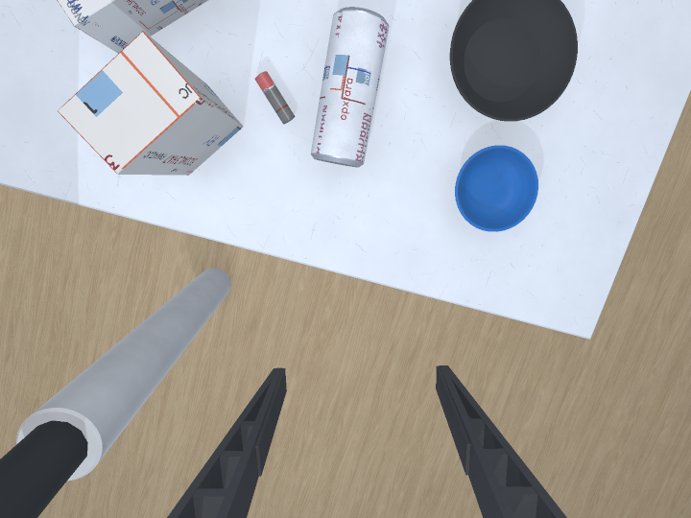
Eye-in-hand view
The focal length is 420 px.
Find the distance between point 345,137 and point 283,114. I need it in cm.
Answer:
7 centimetres
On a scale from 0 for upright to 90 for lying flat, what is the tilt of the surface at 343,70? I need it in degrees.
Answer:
69°
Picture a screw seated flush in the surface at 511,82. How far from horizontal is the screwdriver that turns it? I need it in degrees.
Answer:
90°
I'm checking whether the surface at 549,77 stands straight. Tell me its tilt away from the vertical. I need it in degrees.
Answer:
43°
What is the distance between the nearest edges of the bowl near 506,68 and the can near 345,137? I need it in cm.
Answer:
6 centimetres
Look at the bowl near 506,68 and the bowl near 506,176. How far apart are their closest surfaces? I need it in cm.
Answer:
2 centimetres
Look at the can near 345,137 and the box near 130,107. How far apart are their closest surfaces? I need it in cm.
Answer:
7 centimetres
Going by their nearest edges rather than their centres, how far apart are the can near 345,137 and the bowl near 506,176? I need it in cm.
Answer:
10 centimetres
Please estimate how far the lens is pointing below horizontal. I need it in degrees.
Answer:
78°
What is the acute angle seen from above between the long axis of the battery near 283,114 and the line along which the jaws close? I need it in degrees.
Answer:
59°
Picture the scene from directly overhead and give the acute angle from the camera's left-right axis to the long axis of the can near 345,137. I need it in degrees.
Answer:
80°
